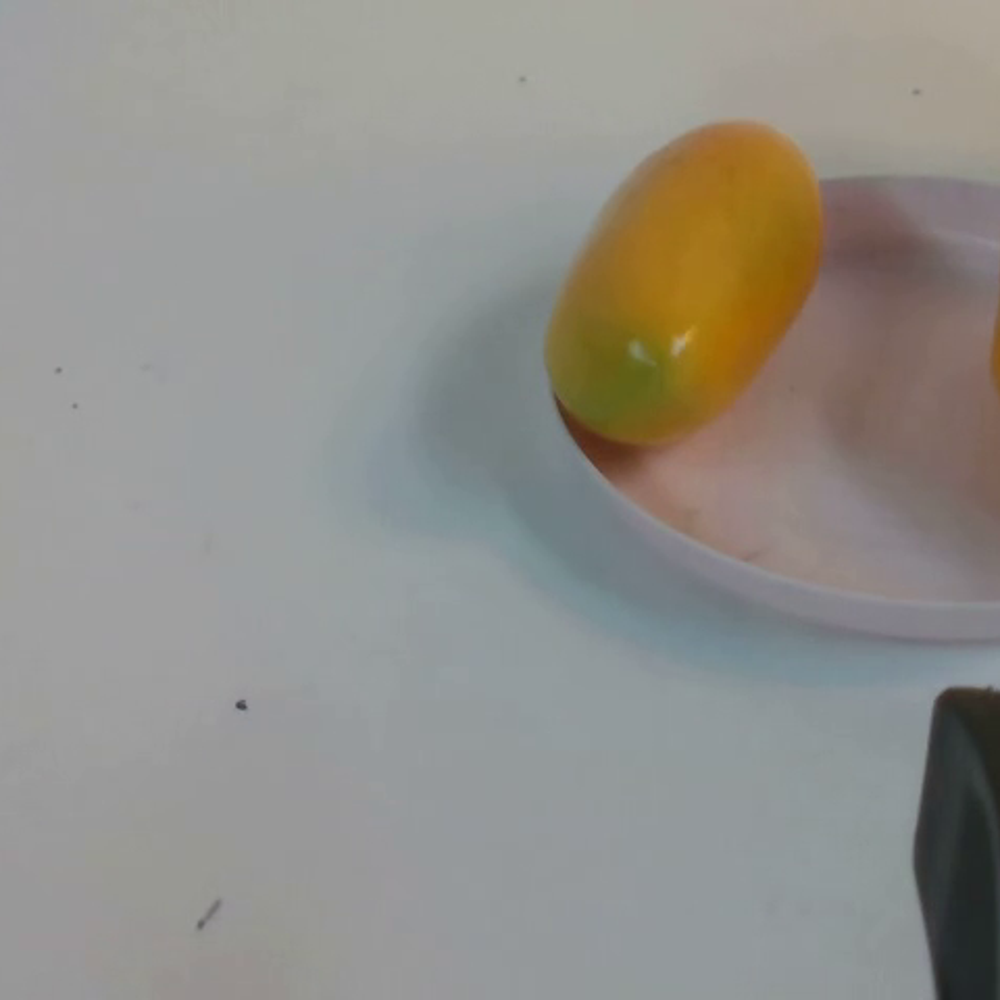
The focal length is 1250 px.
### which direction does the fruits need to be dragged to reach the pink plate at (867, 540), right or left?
Right

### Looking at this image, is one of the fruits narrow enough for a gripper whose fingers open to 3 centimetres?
No

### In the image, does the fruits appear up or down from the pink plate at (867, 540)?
Up

